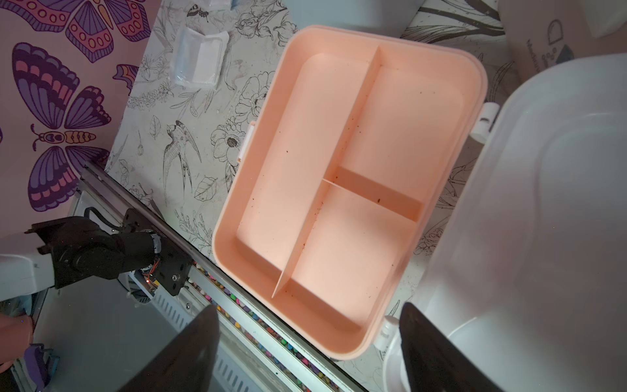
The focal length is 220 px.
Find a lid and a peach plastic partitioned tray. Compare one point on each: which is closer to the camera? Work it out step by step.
Lid: pixel (521, 287), depth ≈ 12.7 cm
Peach plastic partitioned tray: pixel (371, 109), depth ≈ 18.7 cm
Comparison: 12.7 < 18.7
Closer: lid
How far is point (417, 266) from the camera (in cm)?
25.9
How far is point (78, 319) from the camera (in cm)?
49.9
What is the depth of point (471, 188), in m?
0.14
